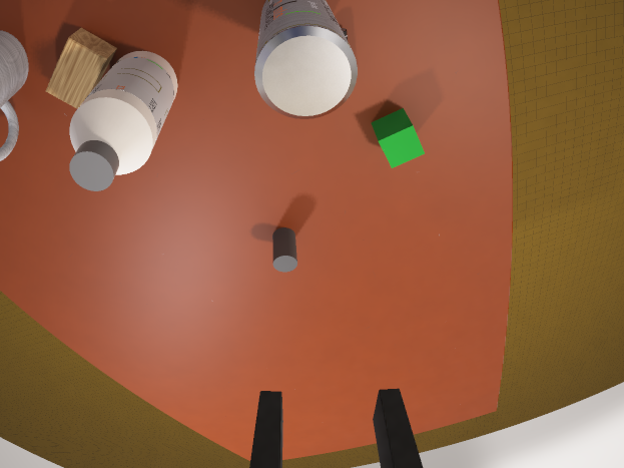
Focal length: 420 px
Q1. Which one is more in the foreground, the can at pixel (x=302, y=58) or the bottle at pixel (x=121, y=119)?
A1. the can

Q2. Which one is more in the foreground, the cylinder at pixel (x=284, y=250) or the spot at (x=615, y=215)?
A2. the cylinder at pixel (x=284, y=250)

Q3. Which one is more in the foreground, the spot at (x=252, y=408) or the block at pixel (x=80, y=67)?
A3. the block at pixel (x=80, y=67)

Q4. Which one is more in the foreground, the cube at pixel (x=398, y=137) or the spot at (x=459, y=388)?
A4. the cube at pixel (x=398, y=137)

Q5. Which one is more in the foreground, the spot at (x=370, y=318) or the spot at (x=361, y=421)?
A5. the spot at (x=370, y=318)

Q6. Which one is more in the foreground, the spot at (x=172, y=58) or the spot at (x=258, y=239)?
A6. the spot at (x=172, y=58)

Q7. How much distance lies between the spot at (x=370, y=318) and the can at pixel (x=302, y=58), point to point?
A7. approximately 45.4 centimetres

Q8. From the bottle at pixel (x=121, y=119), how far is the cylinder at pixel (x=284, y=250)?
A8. approximately 22.8 centimetres

